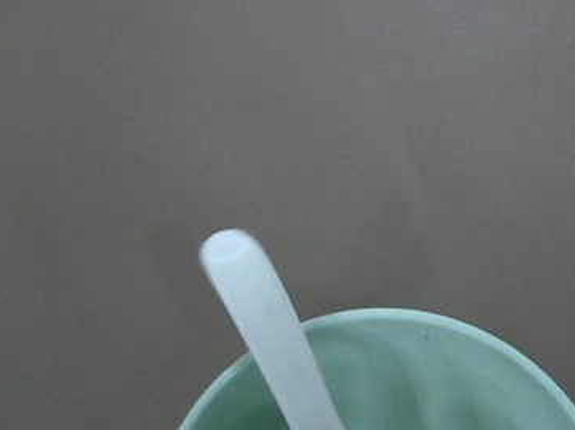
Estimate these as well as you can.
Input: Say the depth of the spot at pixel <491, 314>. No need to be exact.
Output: 27 centimetres
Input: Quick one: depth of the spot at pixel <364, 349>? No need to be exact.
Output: 23 centimetres
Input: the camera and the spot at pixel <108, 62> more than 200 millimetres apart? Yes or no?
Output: Yes
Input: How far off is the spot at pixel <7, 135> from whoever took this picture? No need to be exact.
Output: 31 centimetres
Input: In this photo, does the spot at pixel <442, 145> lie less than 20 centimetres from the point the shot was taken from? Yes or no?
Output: No
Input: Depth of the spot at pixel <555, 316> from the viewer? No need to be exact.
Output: 26 centimetres
